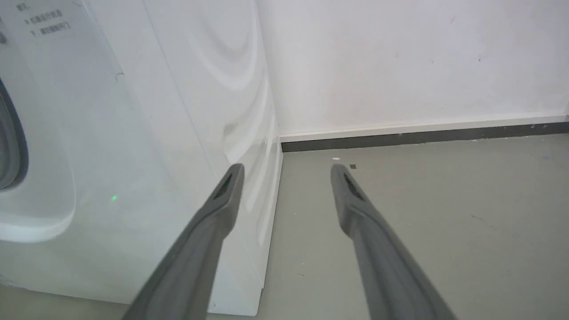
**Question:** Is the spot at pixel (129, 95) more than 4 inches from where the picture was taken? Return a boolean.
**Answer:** True

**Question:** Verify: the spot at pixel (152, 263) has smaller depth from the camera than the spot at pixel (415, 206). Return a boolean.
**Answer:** True

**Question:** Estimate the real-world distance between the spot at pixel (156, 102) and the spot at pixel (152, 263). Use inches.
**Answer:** 8.9

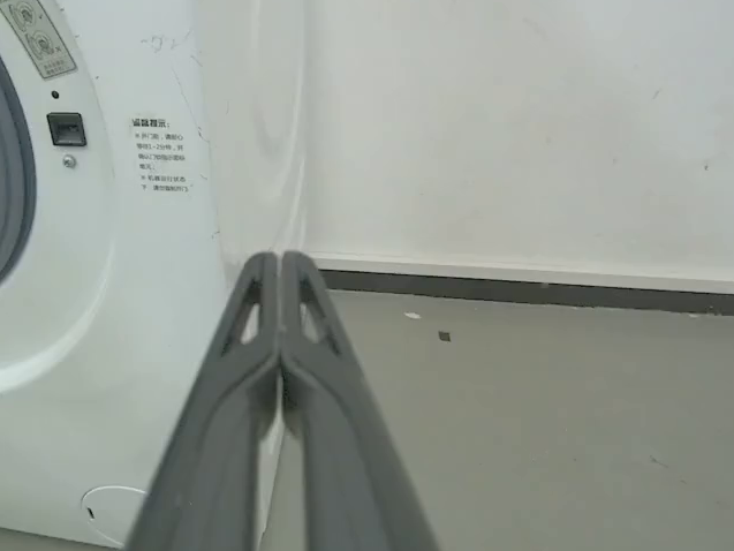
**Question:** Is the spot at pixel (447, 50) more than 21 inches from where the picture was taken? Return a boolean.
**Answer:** True

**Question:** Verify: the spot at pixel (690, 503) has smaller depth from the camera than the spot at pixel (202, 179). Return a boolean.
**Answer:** False

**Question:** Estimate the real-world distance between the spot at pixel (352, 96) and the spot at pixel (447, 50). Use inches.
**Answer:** 5.7

